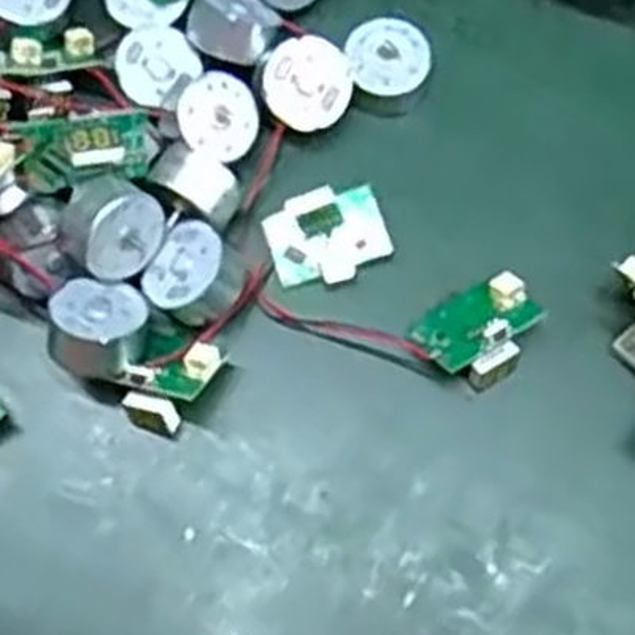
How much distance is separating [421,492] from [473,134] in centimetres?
9.9

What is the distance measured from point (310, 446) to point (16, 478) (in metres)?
0.074

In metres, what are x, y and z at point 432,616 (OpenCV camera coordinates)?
(0.027, 0.070, 0.286)

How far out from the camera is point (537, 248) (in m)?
0.313

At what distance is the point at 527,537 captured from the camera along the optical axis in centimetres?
29.4

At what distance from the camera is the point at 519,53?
335mm

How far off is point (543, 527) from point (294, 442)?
0.209 ft

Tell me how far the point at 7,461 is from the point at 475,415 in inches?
4.66

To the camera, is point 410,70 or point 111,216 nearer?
point 111,216

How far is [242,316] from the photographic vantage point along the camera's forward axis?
310mm

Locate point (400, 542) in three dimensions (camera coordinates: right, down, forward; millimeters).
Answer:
(20, 54, 292)

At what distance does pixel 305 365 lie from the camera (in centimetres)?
30.7

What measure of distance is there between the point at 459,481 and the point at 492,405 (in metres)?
0.021

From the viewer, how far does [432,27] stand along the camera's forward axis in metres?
0.337

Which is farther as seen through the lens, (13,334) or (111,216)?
(13,334)

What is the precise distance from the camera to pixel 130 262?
11.69 inches

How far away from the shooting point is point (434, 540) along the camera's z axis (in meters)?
0.292

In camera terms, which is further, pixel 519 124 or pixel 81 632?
pixel 519 124

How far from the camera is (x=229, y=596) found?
288 millimetres

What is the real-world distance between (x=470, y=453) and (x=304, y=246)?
0.067 metres

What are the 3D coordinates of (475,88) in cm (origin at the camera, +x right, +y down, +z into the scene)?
(4.4, -6.4, 33.1)
